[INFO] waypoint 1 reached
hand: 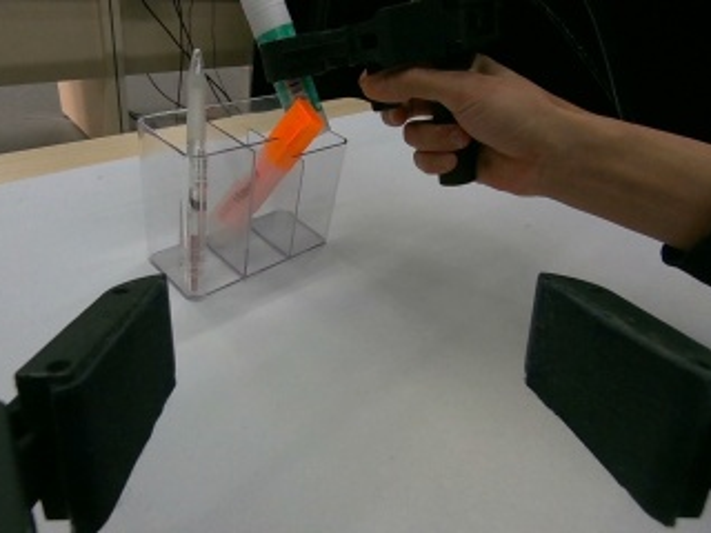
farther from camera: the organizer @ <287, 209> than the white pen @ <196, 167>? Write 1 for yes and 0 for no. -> 1
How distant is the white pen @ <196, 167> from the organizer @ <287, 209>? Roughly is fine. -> 3 inches
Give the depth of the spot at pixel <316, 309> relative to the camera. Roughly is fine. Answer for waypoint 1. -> 13 inches
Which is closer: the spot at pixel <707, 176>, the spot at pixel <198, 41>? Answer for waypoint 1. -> The spot at pixel <707, 176>
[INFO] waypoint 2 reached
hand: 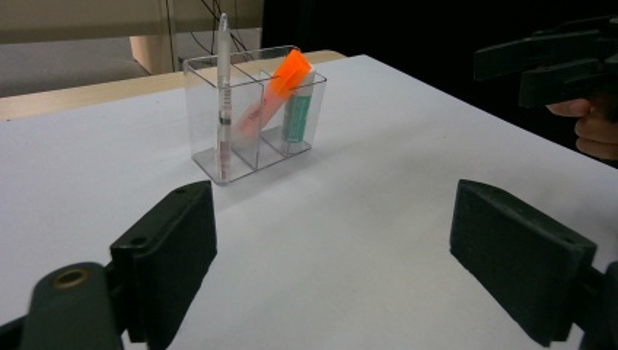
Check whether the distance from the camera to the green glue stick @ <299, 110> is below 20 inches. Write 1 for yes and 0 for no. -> 1
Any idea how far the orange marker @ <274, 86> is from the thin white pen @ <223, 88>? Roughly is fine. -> 2 inches
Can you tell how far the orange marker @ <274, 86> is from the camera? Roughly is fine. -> 11 inches
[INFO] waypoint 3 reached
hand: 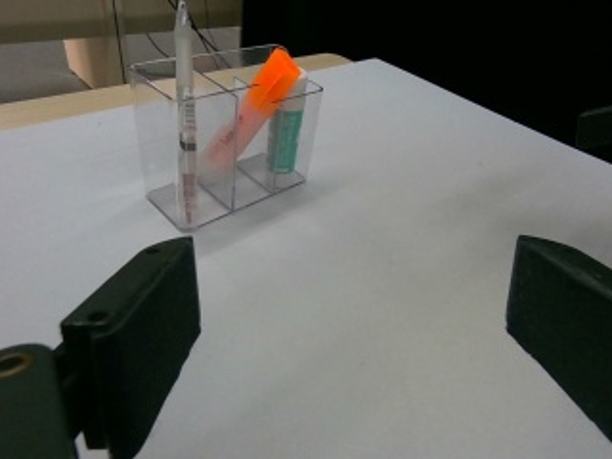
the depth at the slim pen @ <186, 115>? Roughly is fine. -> 10 inches
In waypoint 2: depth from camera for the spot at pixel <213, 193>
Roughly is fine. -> 12 inches
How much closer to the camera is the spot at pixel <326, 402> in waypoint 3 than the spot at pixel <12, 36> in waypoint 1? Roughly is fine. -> 43 inches
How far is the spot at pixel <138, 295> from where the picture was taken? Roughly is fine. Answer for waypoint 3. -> 3 inches
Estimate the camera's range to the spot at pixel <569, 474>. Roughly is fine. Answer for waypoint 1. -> 10 inches
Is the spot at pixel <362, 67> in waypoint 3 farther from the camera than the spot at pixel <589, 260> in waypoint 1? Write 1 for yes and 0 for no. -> 1
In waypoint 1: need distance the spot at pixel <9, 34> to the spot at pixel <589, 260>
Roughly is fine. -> 64 inches
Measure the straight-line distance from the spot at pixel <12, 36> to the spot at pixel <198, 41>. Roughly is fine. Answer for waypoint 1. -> 23 inches
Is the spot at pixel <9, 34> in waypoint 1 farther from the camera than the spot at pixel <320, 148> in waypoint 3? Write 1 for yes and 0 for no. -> 1
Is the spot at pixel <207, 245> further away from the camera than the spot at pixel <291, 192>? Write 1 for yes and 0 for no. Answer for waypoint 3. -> 0
